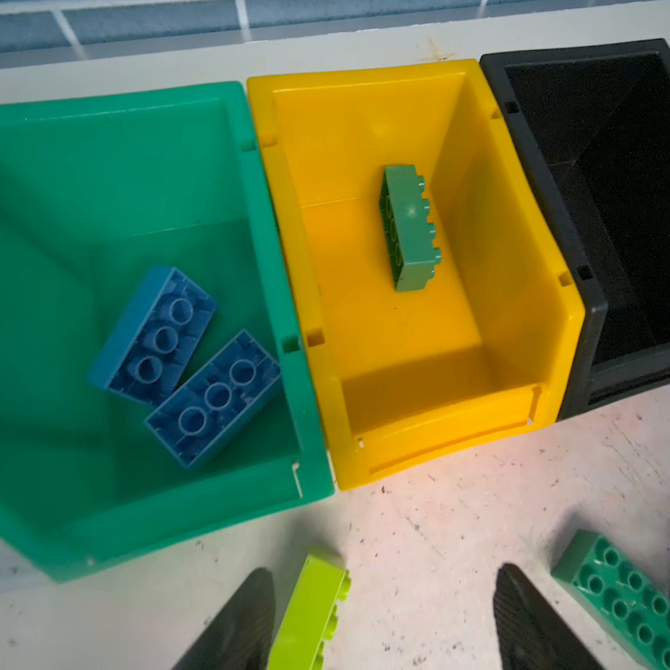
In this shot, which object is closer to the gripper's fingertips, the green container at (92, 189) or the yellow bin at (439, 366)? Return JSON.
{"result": "yellow bin"}
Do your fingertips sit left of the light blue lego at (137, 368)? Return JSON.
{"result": false}
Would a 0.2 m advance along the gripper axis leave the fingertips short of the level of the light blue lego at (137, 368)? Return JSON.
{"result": false}
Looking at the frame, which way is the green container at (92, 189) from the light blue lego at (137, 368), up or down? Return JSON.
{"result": "up"}
